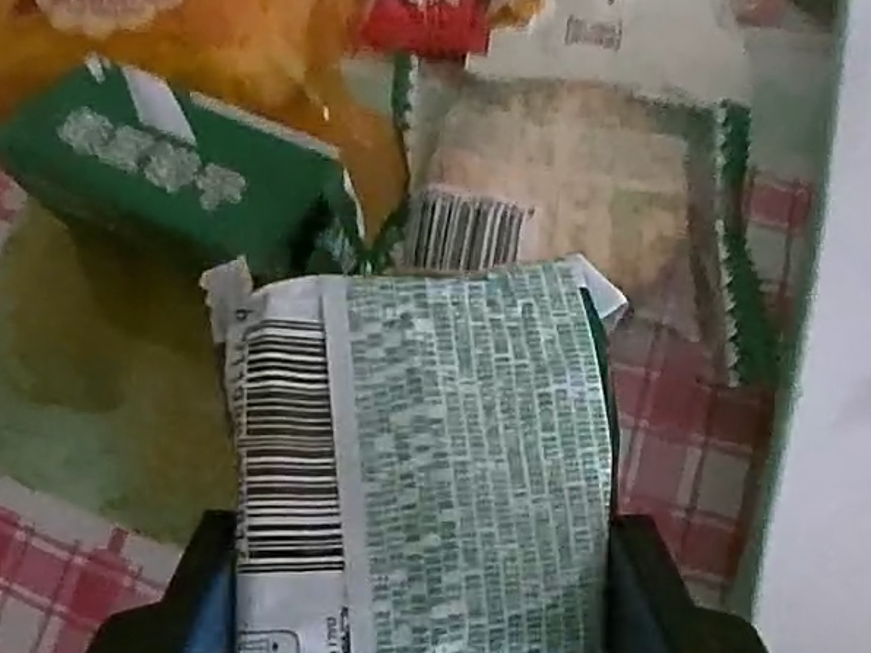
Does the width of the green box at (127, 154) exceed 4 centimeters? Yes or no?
No.
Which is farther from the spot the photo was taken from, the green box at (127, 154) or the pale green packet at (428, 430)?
I'd go with the green box.
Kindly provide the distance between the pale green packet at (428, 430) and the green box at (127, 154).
roughly 7.8 centimeters
